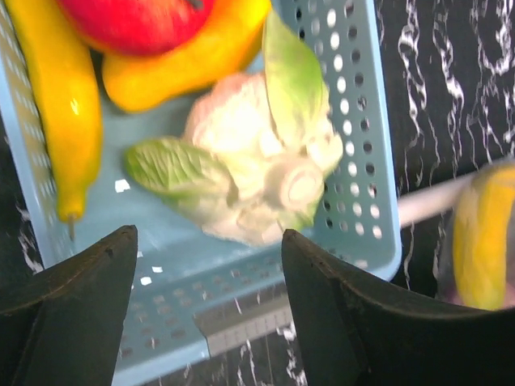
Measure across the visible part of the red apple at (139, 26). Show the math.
True span ~ 5.5 cm
Edge pixels: (76, 26), (202, 26)
Span in the image = 202 - 76 = 126 px
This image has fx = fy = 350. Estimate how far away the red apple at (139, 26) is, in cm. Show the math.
Depth = focal length * true span / span in the image = 350 * 5.5 / 126 = 15.3 cm
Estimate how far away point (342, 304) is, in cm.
8.3
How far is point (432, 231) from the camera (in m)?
0.361
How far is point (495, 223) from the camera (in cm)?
28.3
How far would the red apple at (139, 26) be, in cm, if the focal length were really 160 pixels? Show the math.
Depth = focal length * true span / span in the image = 160 * 5.5 / 126 = 7.0 cm
